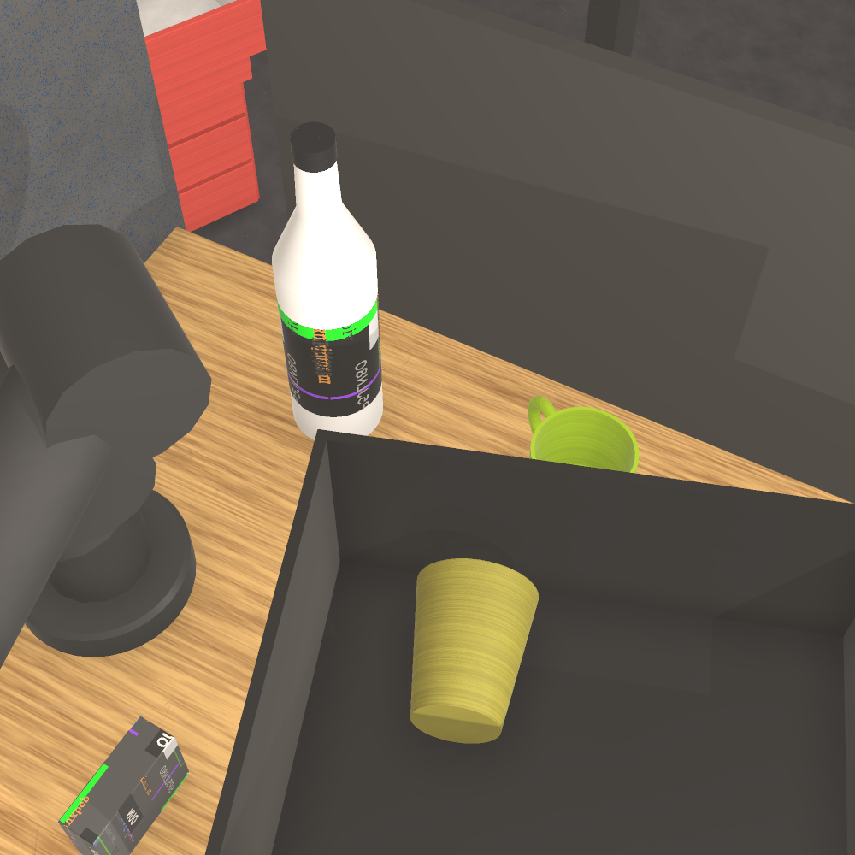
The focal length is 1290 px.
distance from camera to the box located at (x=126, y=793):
32.6 in.
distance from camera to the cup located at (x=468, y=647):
34.2 in.
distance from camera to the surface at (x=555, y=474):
33.5 in.
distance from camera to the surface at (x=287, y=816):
34.8 in.
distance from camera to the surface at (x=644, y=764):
35.7 in.
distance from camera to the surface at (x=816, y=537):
33.8 in.
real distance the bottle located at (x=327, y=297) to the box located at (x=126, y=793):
14.2 in.
